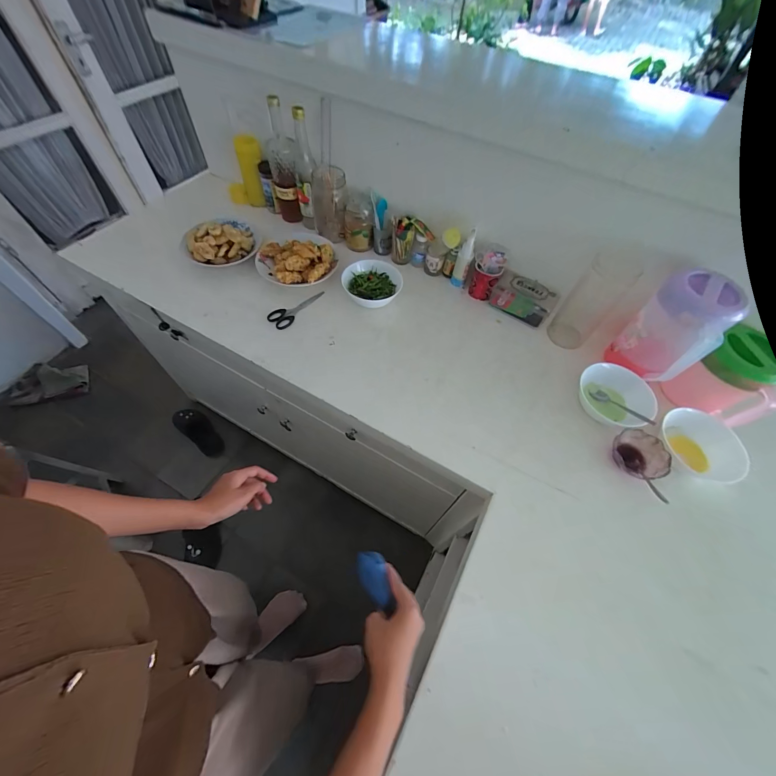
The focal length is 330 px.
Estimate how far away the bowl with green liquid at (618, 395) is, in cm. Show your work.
Edge pixels: (578, 398), (657, 399)
True span across the view: about 16.3 cm
Span in pixels = sqrt((657 - 578)^2 + (399 - 398)^2) = 79 px
Distance from the camera = focal length * true span / span in pixels = 330 * 16.3 / 79 = 68.1 cm
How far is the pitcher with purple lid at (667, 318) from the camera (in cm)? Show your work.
Edge pixels: (724, 276), (638, 375)
True span across the view: about 26.1 cm
Span in pixels = sqrt((724 - 638)^2 + (375 - 276)^2) = 131 px
Distance from the camera = focal length * true span / span in pixels = 330 * 26.1 / 131 = 65.7 cm
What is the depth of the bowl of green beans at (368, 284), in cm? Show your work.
Edge pixels: (341, 283), (403, 283)
True span across the view: about 15.3 cm
Span in pixels = 403 - 341 = 62 px
Distance from the camera = focal length * true span / span in pixels = 330 * 15.3 / 62 = 81.4 cm
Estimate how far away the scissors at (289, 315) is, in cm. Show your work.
Edge pixels: (267, 316), (323, 294)
True span across the view: about 14.7 cm
Span in pixels = sqrt((323 - 267)^2 + (316 - 294)^2) = 60 px
Distance from the camera = focal length * true span / span in pixels = 330 * 14.7 / 60 = 80.8 cm
